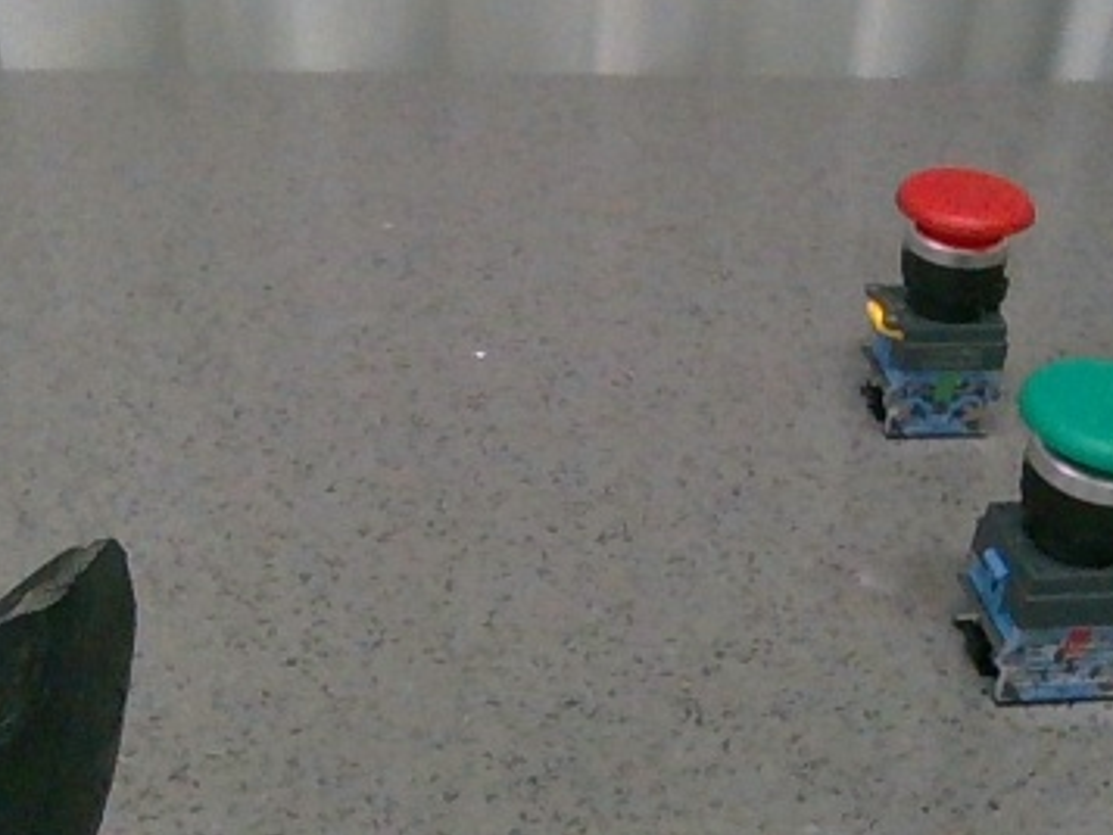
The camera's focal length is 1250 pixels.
If I poke the green button at (1111, 415) on its right side, will it slide toward the centre of the photo? yes
If the photo is trimmed a little at a time from the bottom, which of the green button at (1111, 415) or the smaller red-capped button at (964, 210) gets cut off first? the green button
From the middle of the image, which direction, left or right, should a sideways sweep go so that it reaches the border having never met the smaller red-capped button at (964, 210)? left
